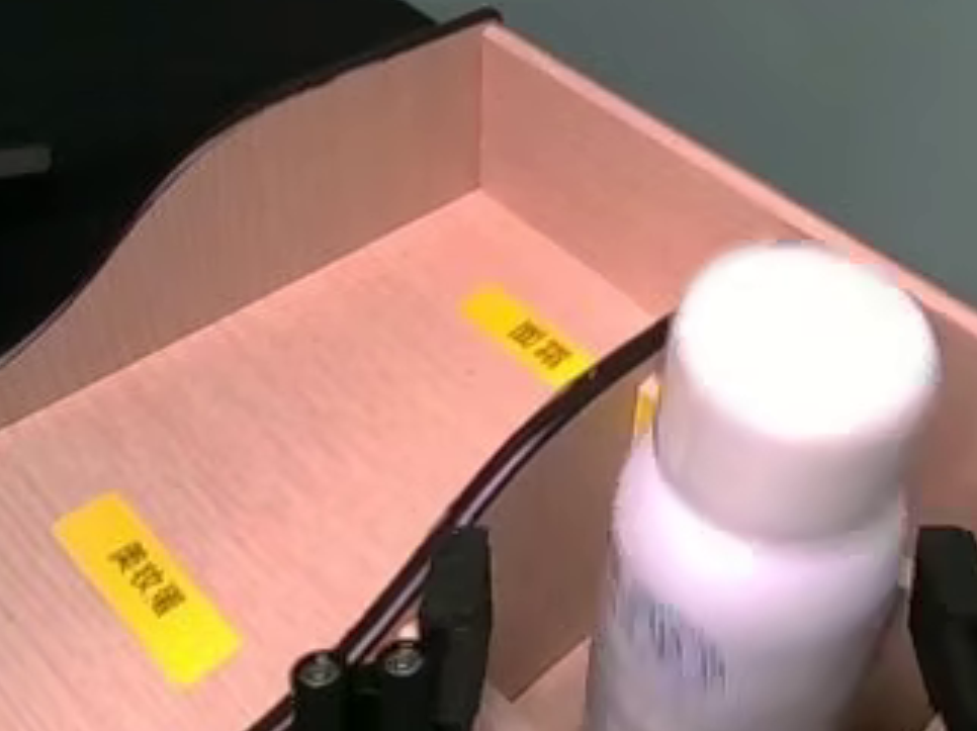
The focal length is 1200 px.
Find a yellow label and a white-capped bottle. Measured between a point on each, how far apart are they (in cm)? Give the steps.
Yellow label: at (104, 538), depth ≈ 24.1 cm
White-capped bottle: at (760, 501), depth ≈ 15.1 cm
Offset across the image ≈ 12.8 cm
Depth offset = 24.1 − 15.1 = 9.0 cm
Distance = √(offset across the image² + depth offset²) = √(12.8² + 9.0²) = 15.6 cm
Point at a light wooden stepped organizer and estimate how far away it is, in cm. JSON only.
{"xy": [274, 374], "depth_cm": 28.1}
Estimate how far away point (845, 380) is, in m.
0.148
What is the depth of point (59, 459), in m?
0.255
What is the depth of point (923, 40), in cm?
40.7
